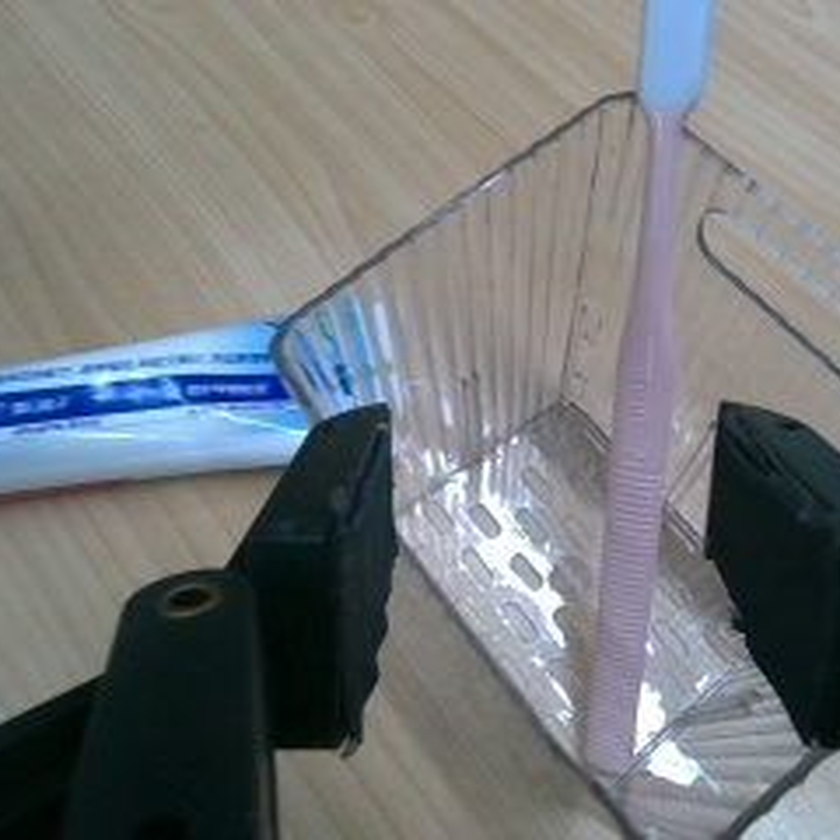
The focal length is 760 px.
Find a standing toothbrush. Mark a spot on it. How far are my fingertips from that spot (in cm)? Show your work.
Where the fingertips would meet: pixel (549, 463), depth ~ 11.2 cm
Standing toothbrush: pixel (642, 435), depth ~ 16.6 cm
Forward = object depth - fingertip depth = 16.6 - 11.2 = 5.4 cm
Right of the fingertips ~ 2.5 cm
Down from the fingertips ~ -0.3 cm
Total distance = sqrt(forward**2 + right**2 + down**2) = sqrt(5.4**2 + 2.5**2 + (-0.3)**2) = 6.0 cm
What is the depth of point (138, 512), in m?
0.23
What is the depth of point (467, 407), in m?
0.21
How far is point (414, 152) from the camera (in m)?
0.30
